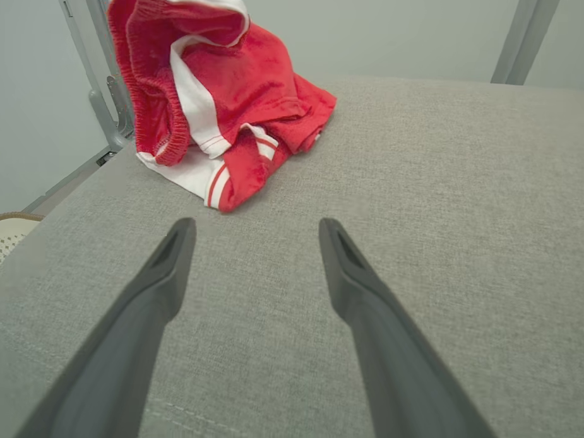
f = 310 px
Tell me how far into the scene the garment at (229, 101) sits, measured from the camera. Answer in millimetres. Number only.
256

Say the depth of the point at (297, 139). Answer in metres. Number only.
0.268

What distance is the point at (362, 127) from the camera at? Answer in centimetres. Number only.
32.3

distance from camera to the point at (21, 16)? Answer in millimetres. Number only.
553

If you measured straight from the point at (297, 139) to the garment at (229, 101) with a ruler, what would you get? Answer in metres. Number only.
0.067

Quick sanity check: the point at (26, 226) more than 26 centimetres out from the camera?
Yes.

